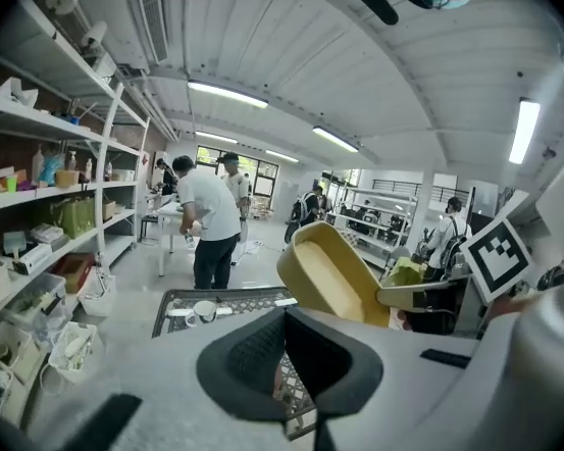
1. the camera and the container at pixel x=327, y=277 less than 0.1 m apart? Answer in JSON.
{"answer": false}
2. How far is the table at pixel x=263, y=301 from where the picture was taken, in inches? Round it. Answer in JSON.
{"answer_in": 27}
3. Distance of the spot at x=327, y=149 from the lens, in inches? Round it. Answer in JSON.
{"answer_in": 174}
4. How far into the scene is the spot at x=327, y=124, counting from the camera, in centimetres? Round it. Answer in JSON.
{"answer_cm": 294}
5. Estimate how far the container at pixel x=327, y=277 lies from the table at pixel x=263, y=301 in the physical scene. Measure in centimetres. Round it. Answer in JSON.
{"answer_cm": 57}
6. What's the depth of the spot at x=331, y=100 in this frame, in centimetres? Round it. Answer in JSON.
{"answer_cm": 214}
